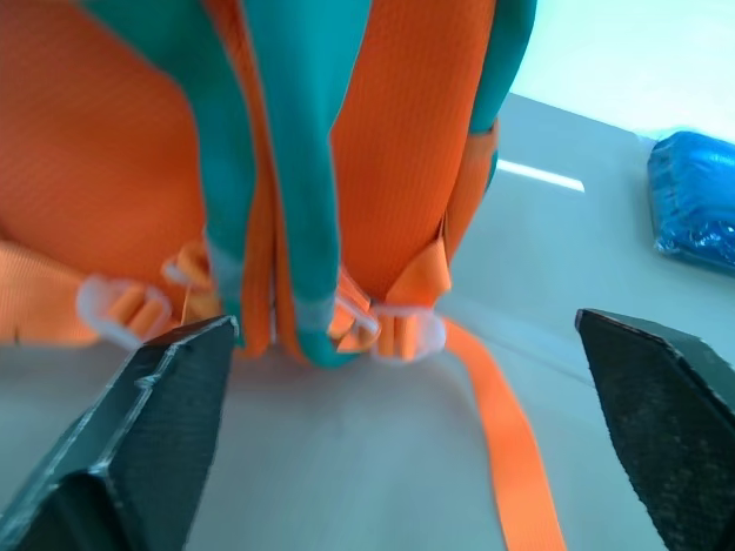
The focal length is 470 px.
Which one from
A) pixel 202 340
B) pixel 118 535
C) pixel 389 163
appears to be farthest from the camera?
pixel 389 163

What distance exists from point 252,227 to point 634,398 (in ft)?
0.31

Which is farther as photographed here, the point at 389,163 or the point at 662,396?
the point at 389,163

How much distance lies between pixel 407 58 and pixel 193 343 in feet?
0.27

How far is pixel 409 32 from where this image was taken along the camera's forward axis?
0.11 m

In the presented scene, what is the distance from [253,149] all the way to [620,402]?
0.304 ft

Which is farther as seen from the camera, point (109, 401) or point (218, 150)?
point (218, 150)

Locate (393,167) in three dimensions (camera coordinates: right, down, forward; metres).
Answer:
(0.008, -0.032, 0.139)

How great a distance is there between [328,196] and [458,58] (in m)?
0.05

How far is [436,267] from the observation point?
168mm

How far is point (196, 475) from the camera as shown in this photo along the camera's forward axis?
0.256 feet

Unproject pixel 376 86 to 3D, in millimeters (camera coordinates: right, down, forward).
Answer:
(2, -48, 117)

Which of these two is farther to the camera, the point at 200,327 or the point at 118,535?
the point at 200,327

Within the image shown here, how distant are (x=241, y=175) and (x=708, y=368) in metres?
0.10

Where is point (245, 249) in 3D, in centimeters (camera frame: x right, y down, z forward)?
(-3.4, -0.7, 13.0)

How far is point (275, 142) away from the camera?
10.0cm

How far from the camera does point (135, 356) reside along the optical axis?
72mm

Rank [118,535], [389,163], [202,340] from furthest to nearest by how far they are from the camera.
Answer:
1. [389,163]
2. [202,340]
3. [118,535]

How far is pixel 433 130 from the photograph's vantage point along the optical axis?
0.13 meters

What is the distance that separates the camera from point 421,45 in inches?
4.42

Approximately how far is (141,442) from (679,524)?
80 mm

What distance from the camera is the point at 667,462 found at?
0.236 feet

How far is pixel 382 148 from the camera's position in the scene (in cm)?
13.5
